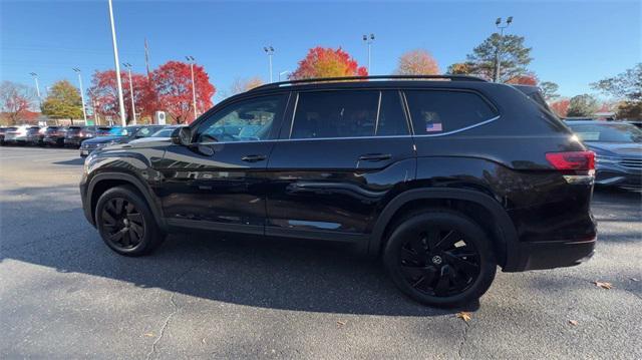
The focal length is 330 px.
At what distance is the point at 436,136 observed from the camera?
8.65 feet

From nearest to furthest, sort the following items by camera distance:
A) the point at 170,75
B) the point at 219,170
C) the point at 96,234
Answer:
the point at 219,170
the point at 96,234
the point at 170,75

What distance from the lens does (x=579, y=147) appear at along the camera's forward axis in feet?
8.00

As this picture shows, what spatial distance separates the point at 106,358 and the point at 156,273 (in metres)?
1.23

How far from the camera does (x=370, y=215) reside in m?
2.76

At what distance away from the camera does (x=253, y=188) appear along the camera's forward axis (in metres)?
3.02

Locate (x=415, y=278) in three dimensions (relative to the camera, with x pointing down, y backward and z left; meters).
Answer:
(0.82, -2.80, -0.79)

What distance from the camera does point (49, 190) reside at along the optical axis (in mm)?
7496

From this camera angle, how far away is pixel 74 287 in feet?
10.2

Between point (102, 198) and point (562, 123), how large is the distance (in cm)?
443

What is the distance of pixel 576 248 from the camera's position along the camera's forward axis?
99.7 inches

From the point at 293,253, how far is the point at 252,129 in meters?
1.50

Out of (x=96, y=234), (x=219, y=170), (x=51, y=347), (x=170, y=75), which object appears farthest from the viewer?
(x=170, y=75)

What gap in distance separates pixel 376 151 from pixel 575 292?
2.22m

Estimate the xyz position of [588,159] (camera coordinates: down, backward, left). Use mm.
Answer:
(-145, -2422, -1934)

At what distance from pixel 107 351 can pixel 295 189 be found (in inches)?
68.6

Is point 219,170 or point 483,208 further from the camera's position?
point 219,170

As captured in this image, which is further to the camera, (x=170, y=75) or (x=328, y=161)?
(x=170, y=75)

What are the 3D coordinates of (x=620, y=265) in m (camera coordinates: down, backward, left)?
(0.90, -3.53, -3.16)

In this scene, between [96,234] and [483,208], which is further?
[96,234]

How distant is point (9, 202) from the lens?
6426 millimetres

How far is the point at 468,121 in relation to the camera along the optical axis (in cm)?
265

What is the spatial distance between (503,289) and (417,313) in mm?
933
